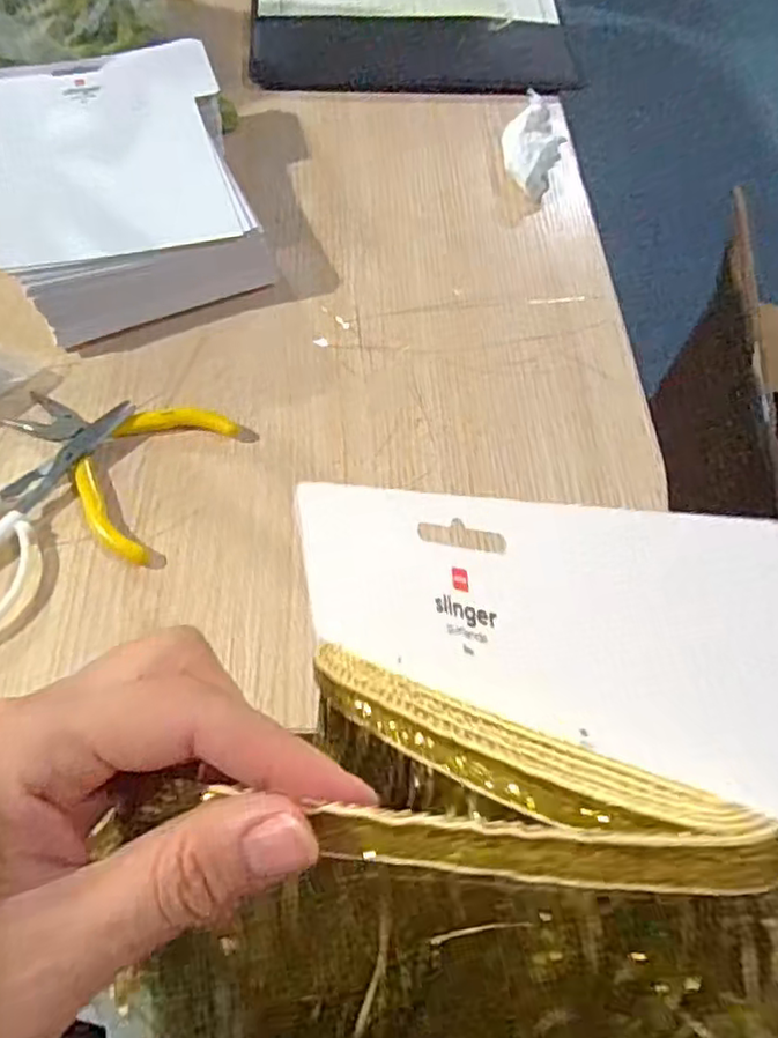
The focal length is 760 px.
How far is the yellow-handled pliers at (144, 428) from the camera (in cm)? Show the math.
Edges: (8, 425), (250, 435)
True size across the view ≈ 12.2 cm
Size in pixels = sqrt((250 - 8)^2 + (435 - 425)^2) = 242 px
Distance = focal length * true size / size in pixels = 760 * 12.2 / 242 = 38.3 cm
